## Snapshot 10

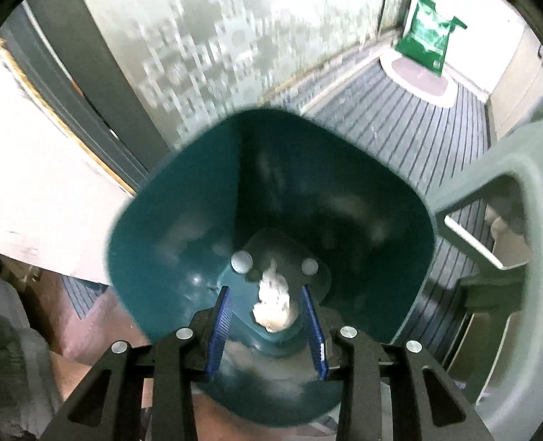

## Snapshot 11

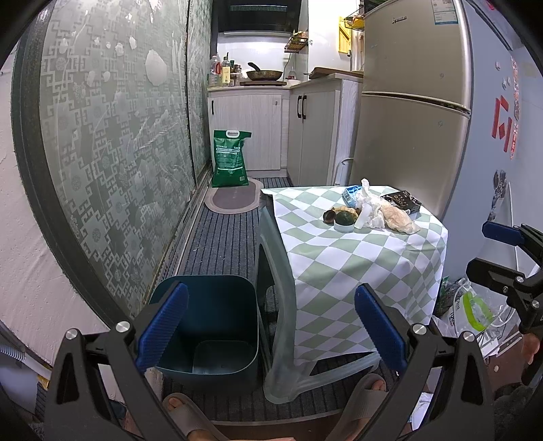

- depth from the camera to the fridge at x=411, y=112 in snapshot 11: 33.0 cm
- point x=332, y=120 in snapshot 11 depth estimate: 64.3 cm
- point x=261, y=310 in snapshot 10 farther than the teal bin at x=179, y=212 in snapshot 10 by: 14.9 cm
